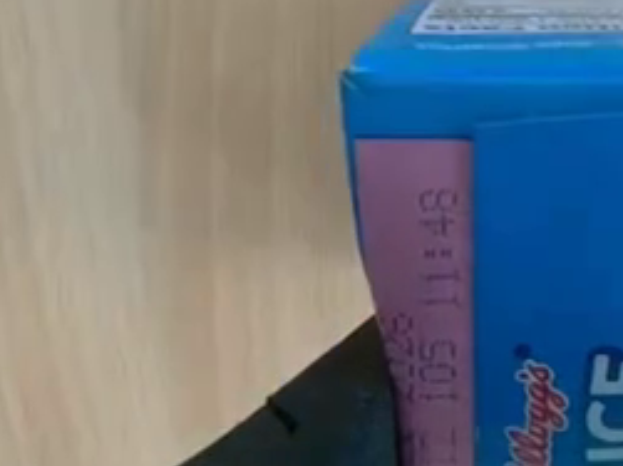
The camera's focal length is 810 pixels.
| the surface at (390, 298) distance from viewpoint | 85 millimeters |
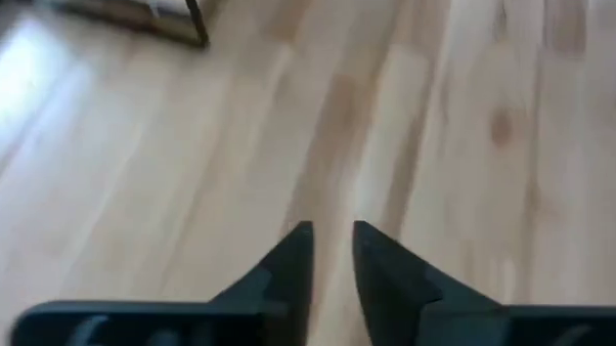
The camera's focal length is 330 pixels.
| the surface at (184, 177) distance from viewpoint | 258 millimeters |
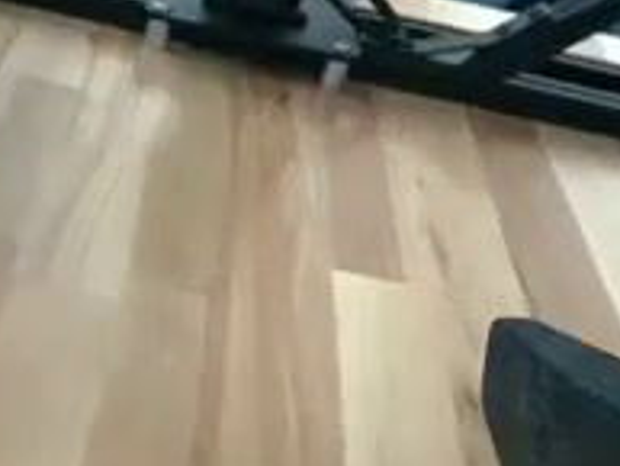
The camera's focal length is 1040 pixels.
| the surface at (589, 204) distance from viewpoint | 584 millimeters |
